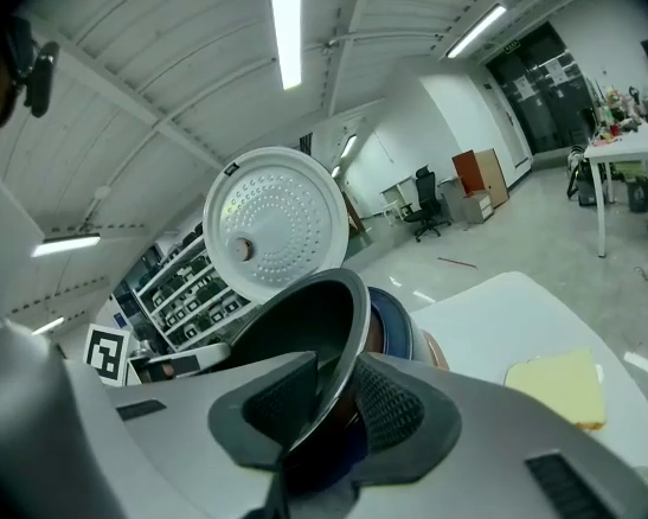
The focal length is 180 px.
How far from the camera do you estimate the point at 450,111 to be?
188.5cm

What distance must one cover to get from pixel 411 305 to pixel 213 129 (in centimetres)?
312.4

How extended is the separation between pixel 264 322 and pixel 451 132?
331.6 cm

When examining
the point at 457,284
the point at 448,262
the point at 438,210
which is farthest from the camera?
the point at 438,210

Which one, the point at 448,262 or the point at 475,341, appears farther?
the point at 448,262

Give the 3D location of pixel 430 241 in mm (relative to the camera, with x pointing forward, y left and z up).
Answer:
(2465, -1628, 290)

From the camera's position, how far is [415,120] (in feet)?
7.951

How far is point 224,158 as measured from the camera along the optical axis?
8.494 ft

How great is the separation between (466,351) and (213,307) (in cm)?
324.8

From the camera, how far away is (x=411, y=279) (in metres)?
1.943

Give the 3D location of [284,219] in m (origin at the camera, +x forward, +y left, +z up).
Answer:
(0.289, 0.064, 0.065)

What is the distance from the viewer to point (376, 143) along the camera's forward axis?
3728mm

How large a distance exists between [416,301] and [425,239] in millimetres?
1477

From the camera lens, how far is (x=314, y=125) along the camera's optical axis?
2.674 meters

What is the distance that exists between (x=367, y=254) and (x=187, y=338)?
3624 millimetres

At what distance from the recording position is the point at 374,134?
139.78 inches

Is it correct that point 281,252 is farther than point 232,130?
No

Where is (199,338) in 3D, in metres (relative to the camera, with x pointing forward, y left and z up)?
(2.605, 2.141, -1.323)

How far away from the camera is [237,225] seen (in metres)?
0.305

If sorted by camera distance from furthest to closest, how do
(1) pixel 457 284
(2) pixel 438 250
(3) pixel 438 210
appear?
(3) pixel 438 210, (2) pixel 438 250, (1) pixel 457 284

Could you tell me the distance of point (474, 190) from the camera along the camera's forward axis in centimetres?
210.9

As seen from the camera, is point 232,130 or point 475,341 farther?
point 232,130

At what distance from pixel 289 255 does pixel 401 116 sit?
381.3 cm
